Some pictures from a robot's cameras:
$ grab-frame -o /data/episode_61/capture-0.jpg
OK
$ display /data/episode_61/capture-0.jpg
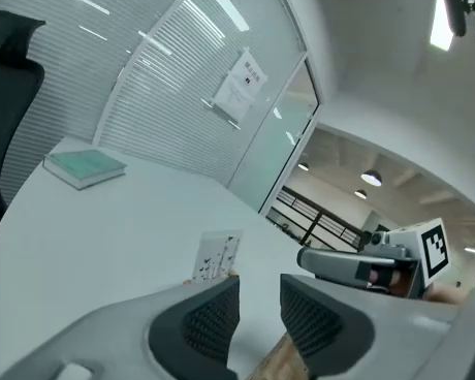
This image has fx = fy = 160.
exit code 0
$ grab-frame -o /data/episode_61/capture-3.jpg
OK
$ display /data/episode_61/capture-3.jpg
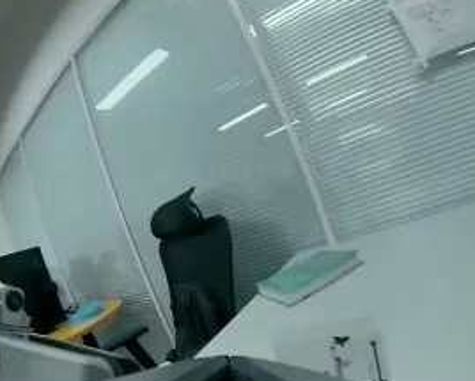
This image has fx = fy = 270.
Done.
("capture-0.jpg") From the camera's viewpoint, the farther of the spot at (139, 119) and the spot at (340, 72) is the spot at (340, 72).
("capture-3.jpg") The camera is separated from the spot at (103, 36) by 5 feet.
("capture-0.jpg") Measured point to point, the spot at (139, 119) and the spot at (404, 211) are 20 feet apart.
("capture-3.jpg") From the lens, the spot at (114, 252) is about 5 feet away.
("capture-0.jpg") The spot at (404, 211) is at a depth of 10 feet.
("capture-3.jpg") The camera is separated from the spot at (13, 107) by 7 feet.
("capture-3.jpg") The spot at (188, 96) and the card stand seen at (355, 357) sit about 4 feet from each other.
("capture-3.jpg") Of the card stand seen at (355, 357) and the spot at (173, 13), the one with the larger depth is the spot at (173, 13).
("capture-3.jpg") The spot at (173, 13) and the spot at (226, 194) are 3 feet apart.
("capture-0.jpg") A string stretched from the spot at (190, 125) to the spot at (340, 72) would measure 8 feet.
